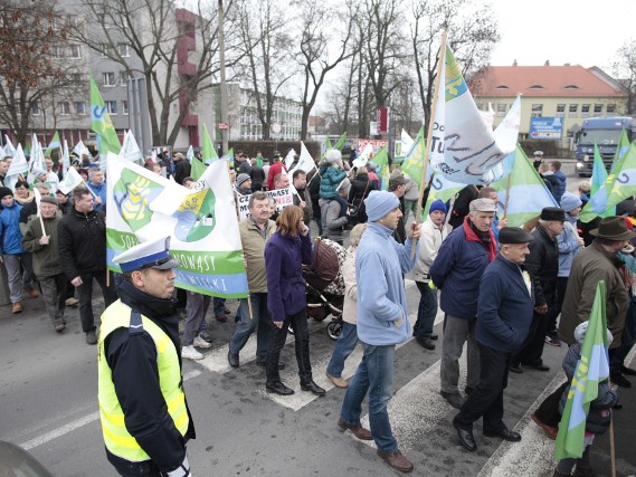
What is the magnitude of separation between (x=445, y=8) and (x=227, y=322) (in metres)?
37.3

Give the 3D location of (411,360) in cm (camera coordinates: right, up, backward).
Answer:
(111, -144, -540)

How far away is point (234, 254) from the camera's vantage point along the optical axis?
4.54 meters

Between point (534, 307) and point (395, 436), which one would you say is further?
point (534, 307)

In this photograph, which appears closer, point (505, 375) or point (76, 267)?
point (505, 375)

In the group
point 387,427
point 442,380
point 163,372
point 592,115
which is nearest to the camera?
point 163,372

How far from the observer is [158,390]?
2008 mm

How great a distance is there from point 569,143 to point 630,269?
191ft

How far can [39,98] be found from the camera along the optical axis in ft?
81.7

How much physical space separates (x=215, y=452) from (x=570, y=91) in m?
86.3

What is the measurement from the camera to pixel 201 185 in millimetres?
4799

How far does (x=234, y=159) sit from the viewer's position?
19.6m

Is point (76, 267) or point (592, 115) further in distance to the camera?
point (592, 115)

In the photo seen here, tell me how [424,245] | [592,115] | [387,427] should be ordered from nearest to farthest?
[387,427]
[424,245]
[592,115]

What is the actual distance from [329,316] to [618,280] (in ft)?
12.7

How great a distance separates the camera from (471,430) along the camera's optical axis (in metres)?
3.83

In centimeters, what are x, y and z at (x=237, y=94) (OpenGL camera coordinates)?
(-869, 1554, -4909)

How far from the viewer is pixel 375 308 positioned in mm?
3263

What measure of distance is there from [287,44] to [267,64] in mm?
4613

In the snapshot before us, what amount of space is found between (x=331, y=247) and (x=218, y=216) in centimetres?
179

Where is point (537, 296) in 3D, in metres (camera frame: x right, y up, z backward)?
(2.24, -0.59, -4.69)

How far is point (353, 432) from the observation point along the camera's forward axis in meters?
3.94

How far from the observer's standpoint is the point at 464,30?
122 ft
